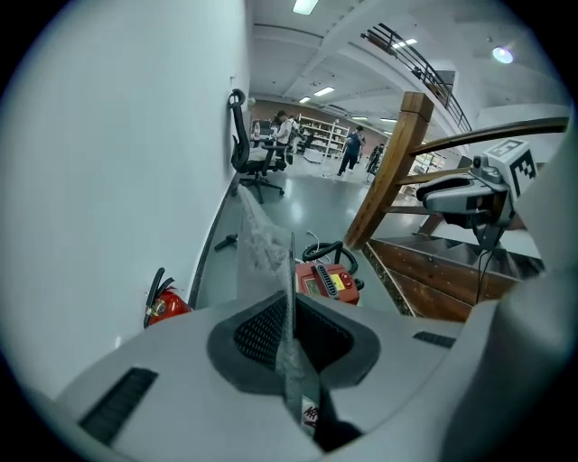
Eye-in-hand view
point <231, 131> z-depth: 53.3 inches.
camera-nearest of point <345, 223> and point <380, 217>: Point <380, 217>.
farther target (point <354, 241>, point <315, 186>): Point <315, 186>.
distance camera to point <228, 254>: 36.7 inches.
distance from point <354, 241> to point <380, 217>: 12.3 inches.
camera range to point <308, 251>: 40.4 inches.
